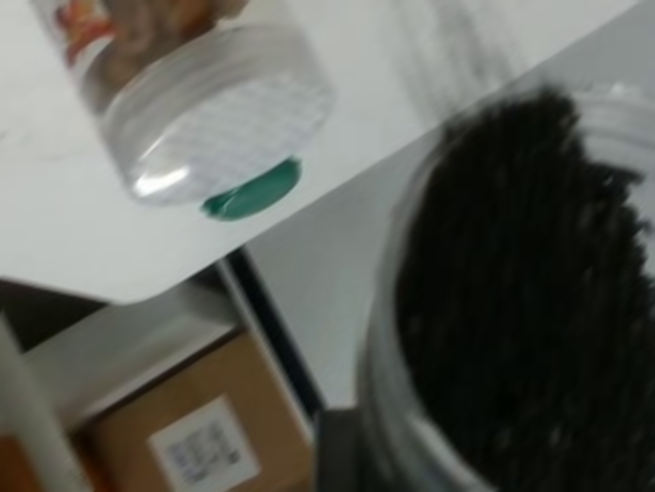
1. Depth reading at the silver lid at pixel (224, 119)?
32.7 centimeters
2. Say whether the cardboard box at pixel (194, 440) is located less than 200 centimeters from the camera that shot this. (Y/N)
Y
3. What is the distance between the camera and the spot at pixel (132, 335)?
121.6 centimeters
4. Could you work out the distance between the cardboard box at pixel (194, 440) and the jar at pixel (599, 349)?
115.3 centimeters
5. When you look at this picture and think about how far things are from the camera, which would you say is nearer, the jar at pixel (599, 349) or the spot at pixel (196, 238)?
The jar at pixel (599, 349)
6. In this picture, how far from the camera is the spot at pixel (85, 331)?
122.9 centimeters
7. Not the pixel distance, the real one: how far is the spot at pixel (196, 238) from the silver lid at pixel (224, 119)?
44.2 centimeters
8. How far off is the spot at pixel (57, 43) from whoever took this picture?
34.2 centimeters
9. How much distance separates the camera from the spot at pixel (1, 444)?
121.3 centimeters
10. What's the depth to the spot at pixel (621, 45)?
87.7 centimeters
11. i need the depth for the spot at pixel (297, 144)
36.4 centimeters
